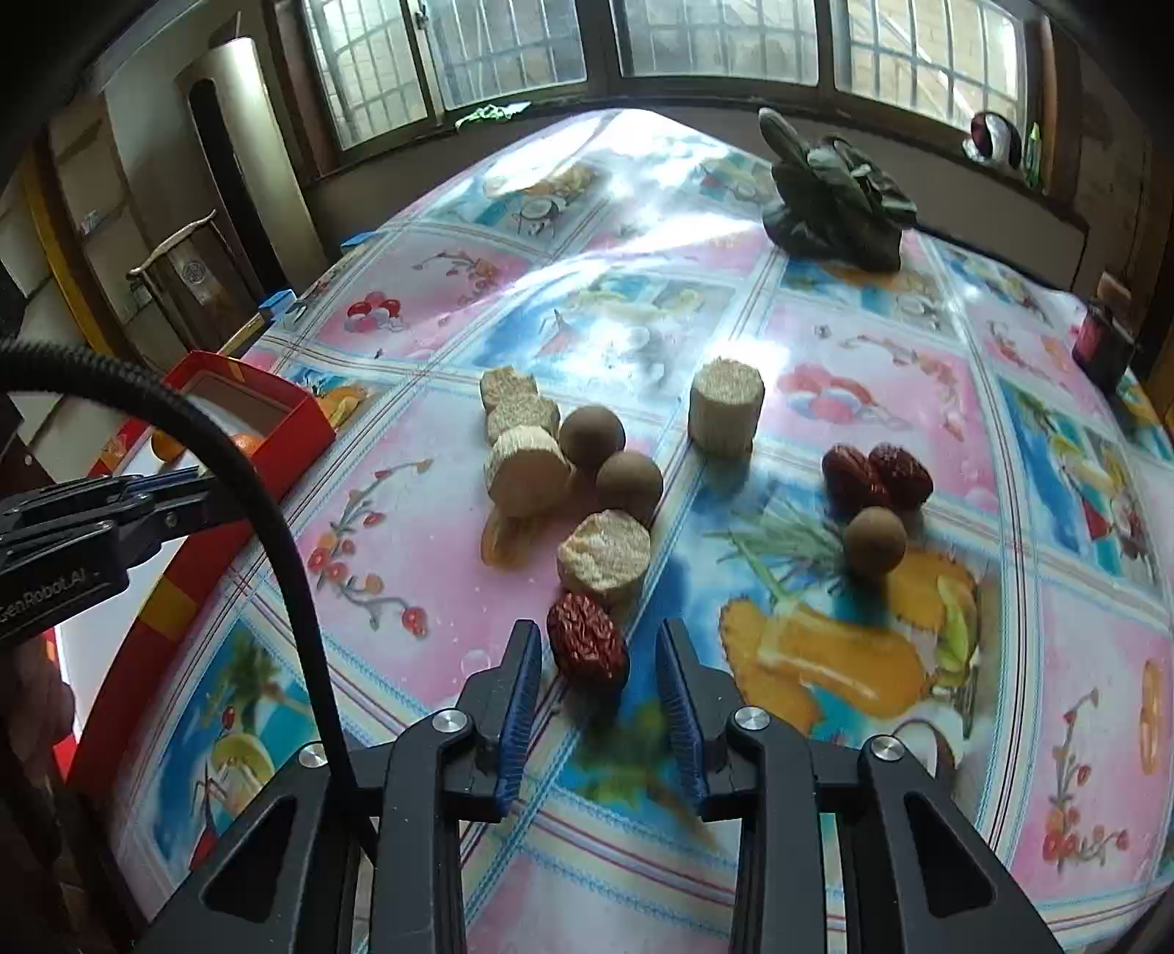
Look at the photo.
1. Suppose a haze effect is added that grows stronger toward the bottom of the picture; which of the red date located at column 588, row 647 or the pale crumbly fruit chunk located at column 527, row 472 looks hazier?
The red date.
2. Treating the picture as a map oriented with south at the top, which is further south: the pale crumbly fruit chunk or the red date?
The pale crumbly fruit chunk.
